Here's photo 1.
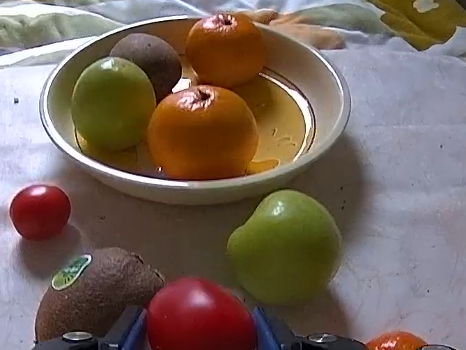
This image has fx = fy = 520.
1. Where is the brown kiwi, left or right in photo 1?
Left
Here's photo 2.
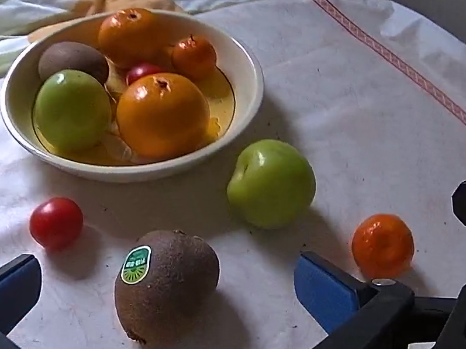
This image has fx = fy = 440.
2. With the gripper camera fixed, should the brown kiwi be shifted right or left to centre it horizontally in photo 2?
Right
